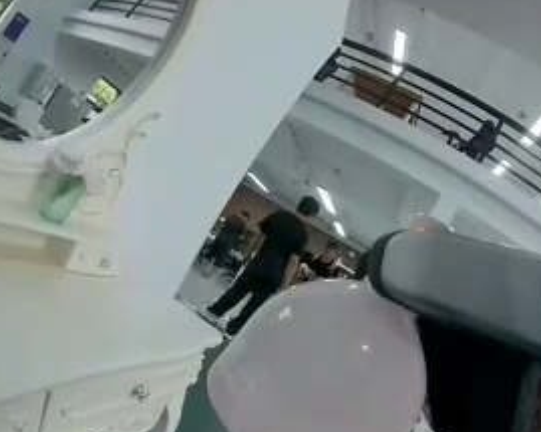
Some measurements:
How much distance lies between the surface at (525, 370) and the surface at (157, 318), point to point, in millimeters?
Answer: 725 mm
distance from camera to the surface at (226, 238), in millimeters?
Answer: 5668 mm
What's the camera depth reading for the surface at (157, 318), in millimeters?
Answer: 681 mm
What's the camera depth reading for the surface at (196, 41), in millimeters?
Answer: 753 mm
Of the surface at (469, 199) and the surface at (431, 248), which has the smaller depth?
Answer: The surface at (431, 248)
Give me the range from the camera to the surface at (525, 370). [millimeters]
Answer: 78 mm
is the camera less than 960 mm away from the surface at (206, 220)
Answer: No
